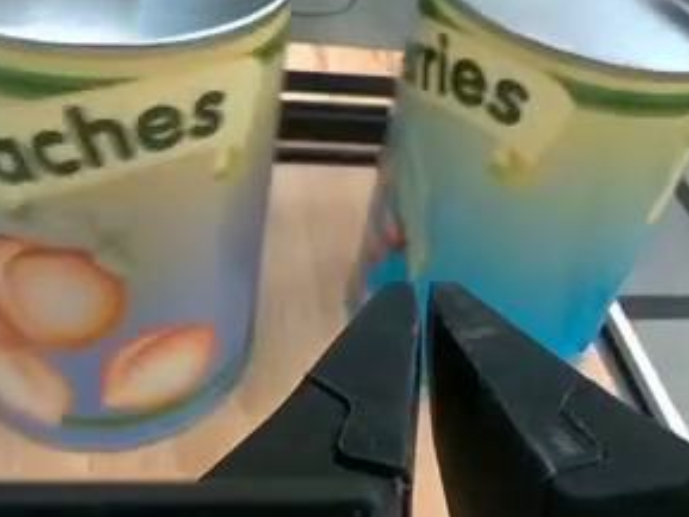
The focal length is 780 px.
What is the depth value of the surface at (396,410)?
71 mm
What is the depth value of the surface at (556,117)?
134 mm
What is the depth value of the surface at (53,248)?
129 mm
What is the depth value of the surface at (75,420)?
163 mm
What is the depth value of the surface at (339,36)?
2374 mm
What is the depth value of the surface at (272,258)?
222 mm
